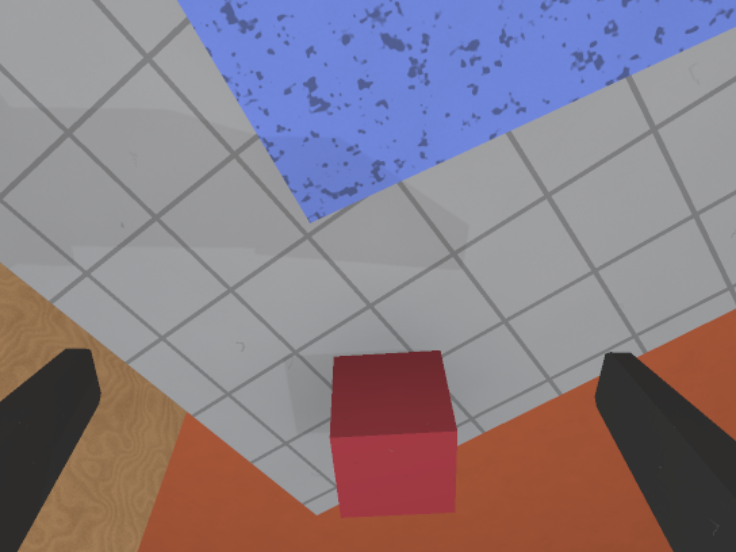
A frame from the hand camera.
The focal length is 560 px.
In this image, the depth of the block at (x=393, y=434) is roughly 6.2 inches.
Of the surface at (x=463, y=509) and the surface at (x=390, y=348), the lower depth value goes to the surface at (x=390, y=348).
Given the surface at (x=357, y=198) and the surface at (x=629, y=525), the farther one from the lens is the surface at (x=629, y=525).
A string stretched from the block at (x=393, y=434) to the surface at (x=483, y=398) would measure 2.1 inches.
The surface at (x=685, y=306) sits 7.1 inches from the camera.
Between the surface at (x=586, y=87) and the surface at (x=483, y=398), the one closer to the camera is the surface at (x=586, y=87).
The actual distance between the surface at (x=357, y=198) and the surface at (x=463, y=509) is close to 64.3 inches.
